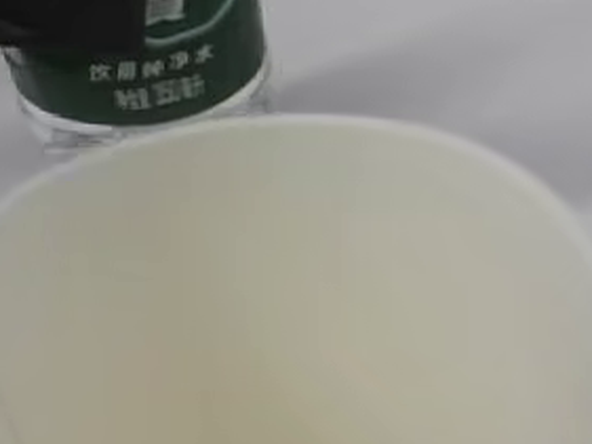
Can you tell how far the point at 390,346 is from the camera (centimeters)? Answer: 12.5 cm
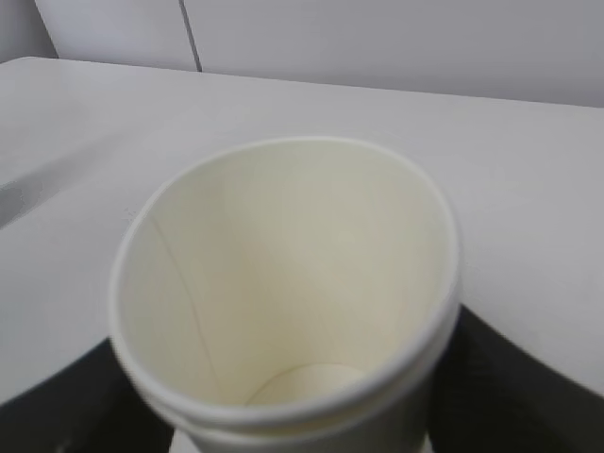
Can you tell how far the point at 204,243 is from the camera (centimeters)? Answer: 12.5 cm
